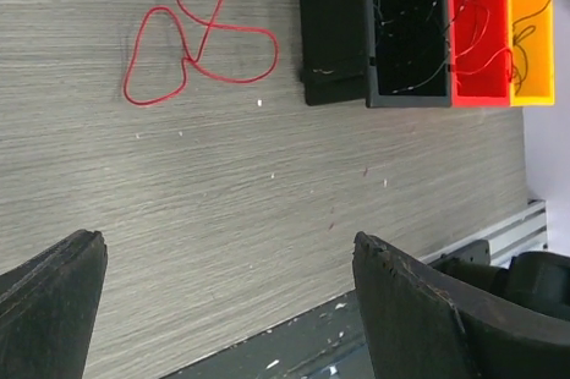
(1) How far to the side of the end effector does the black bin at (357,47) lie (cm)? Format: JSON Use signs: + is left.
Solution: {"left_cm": -10}
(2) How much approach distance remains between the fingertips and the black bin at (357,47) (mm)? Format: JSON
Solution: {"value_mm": 232}
